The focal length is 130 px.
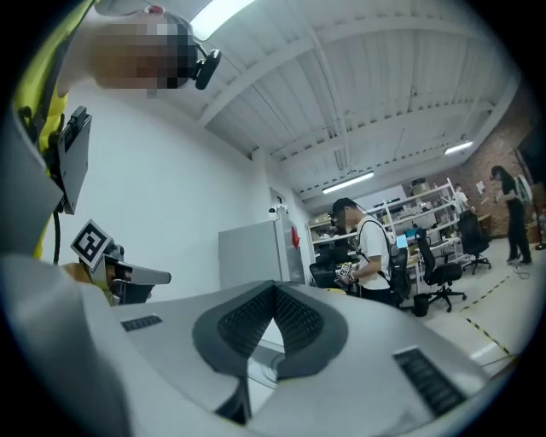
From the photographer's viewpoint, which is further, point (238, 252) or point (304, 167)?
point (304, 167)

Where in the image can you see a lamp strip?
[226,13]

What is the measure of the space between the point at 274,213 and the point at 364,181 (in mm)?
3410

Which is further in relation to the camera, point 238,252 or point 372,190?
point 372,190

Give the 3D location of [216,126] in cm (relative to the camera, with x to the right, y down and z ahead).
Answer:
(-79.5, -123.3, 148.6)

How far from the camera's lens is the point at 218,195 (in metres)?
1.24

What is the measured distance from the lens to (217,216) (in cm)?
115.9

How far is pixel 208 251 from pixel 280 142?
1886 mm

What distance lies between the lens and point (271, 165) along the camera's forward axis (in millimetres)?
2026

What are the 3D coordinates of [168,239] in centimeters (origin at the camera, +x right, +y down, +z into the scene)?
(-72.9, 16.3, 73.9)

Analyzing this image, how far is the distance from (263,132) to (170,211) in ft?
5.33

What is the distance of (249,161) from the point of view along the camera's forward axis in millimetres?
1917

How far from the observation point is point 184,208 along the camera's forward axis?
90.3 centimetres

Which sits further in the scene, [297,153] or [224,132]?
[297,153]

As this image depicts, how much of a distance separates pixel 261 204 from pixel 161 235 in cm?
115.6

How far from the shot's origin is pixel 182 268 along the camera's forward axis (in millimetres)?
760

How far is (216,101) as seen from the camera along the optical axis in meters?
0.99

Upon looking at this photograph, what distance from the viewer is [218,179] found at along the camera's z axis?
128.8cm
